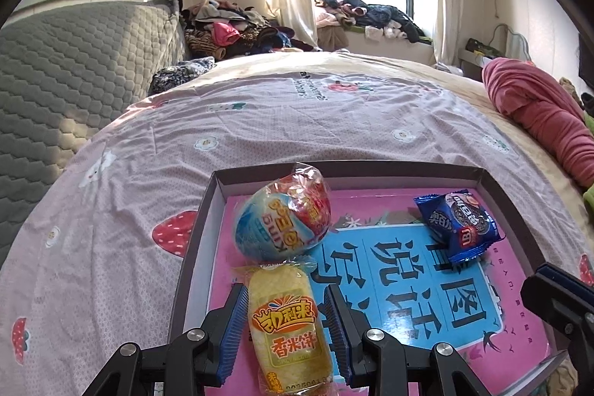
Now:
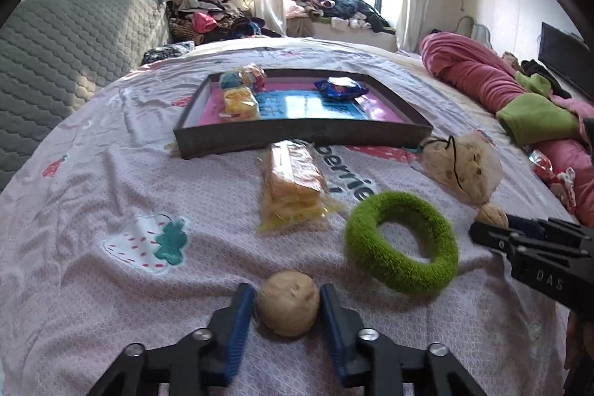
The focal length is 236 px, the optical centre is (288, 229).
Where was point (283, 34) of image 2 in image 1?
[315, 45]
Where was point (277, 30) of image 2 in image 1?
[308, 41]
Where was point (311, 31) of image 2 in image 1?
[343, 42]
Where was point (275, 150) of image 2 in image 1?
out of view
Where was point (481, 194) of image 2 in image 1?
out of view
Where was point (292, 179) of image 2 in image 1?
out of view
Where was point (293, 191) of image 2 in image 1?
out of view
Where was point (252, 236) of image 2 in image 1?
out of view
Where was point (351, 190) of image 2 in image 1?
out of view
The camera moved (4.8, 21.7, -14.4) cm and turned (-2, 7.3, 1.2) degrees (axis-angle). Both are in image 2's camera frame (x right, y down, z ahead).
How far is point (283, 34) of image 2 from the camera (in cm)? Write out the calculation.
In image 1: (315, 45)
Lens distortion: too large to triangulate
Depth by eye ≈ 172.1 cm
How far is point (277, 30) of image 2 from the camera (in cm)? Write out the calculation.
In image 1: (308, 41)
Lens distortion: too large to triangulate
Depth by eye ≈ 165.8 cm
